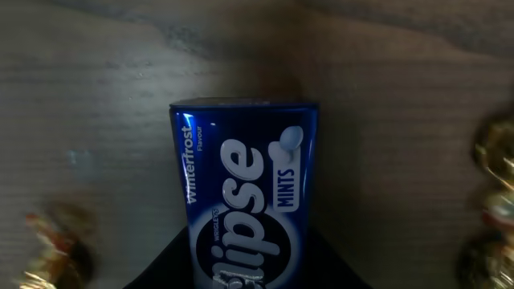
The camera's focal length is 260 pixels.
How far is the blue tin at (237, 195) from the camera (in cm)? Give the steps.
Physical size ≈ 3.0 cm
Opposite edges: (185, 195), (308, 195)
Size in pixels = 308 - 185 = 123 px
Depth = focal length * physical size / size in pixels = 260 * 3.0 / 123 = 6.3 cm
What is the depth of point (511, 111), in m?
0.091
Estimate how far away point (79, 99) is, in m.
0.088
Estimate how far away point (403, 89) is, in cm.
8.9
